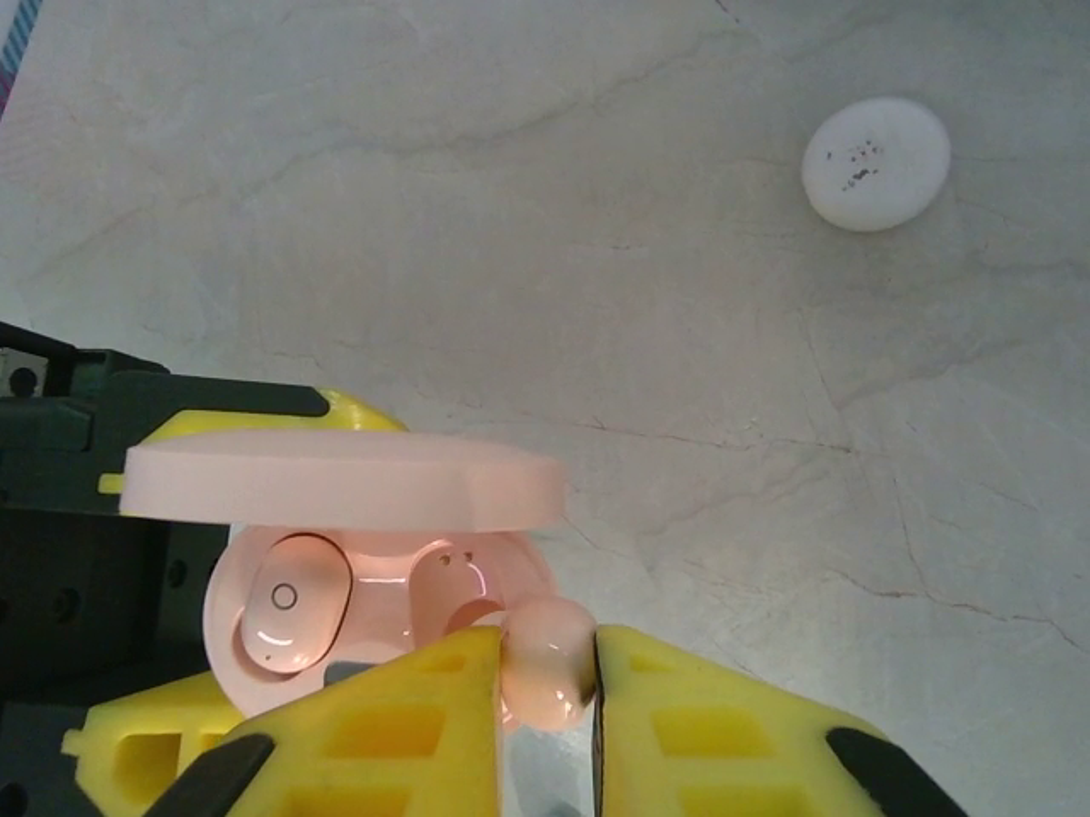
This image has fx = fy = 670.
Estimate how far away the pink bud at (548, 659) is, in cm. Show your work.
True size ≈ 1.7 cm
Edges: (548, 596), (548, 731)
Size in pixels = 731 - 596 = 135 px
Distance from the camera = focal length × true size / size in pixels = 670 × 1.7 / 135 = 8.4 cm
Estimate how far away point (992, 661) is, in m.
0.225
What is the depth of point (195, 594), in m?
0.158
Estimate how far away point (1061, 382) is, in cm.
22.8
